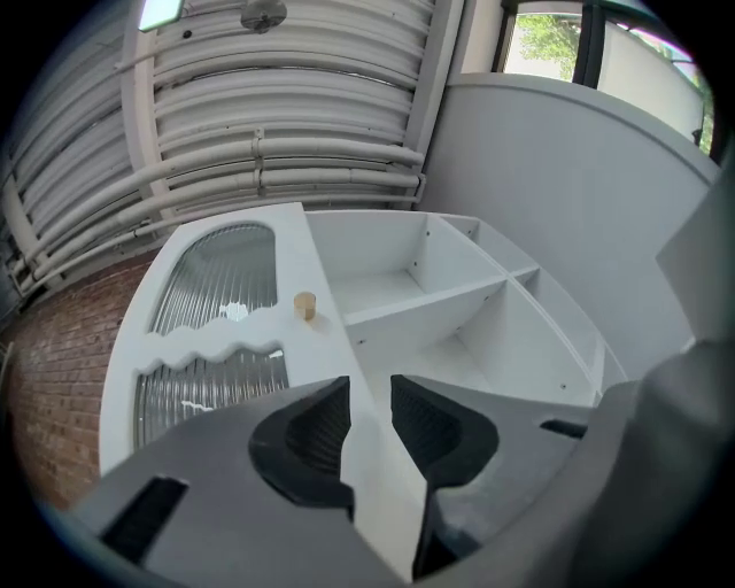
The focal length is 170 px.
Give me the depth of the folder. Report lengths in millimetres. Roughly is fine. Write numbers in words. No folder visible.
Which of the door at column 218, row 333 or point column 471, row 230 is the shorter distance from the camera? The door at column 218, row 333.
